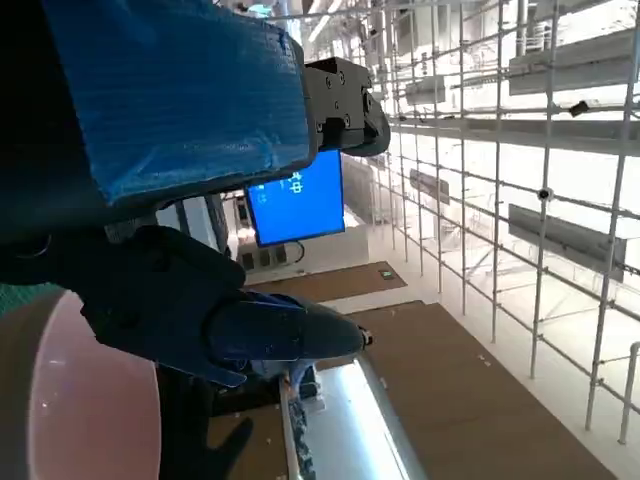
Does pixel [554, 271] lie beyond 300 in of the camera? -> Nope.
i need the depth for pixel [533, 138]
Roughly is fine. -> 2.61 m.
